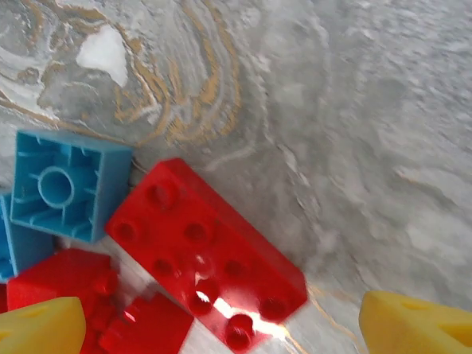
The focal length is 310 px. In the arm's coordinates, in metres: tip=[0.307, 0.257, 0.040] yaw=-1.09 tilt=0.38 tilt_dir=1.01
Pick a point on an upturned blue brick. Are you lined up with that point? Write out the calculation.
Upturned blue brick: at (67, 195)
Going straight down, the gripper lands at: (225, 300)
Offset right in the picture ≈ -0.053 m
Offset up in the picture ≈ 0.034 m
Picture right, in the arm's axes = (cos(yaw), sin(yaw)) = (cos(-1.09), sin(-1.09)) = (0.462, -0.887)
Picture up, in the arm's axes = (-sin(yaw), cos(yaw)) = (0.887, 0.462)
Move = offset right × picture right + offset up × picture up = -0.053 × (0.462, -0.887) + 0.034 × (0.887, 0.462) = (0.006, 0.063) m
New position = tip + move = (0.307, 0.257) + (0.006, 0.063) = (0.313, 0.320) m
Length of the move = √(0.006² + 0.063²) = 0.063 m
Lined up (within 0.02 m)? 0.063 ≥ 0.02, so no
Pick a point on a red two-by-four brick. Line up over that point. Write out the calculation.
Red two-by-four brick: at (205, 254)
Going straight down, the gripper lands at: (225, 300)
Offset right in the picture ≈ -0.006 m
Offset up in the picture ≈ 0.015 m
Picture right, in the arm's axes = (cos(yaw), sin(yaw)) = (cos(-1.09), sin(-1.09)) = (0.462, -0.887)
Picture up, in the arm's axes = (-sin(yaw), cos(yaw)) = (0.887, 0.462)
Move = offset right × picture right + offset up × picture up = -0.006 × (0.462, -0.887) + 0.015 × (0.887, 0.462) = (0.011, 0.012) m
New position = tip + move = (0.307, 0.257) + (0.011, 0.012) = (0.318, 0.269) m
Length of the move = √(0.011² + 0.012²) = 0.016 m
Lined up to begin with (within 0.02 m)? 0.016 < 0.02, so yes
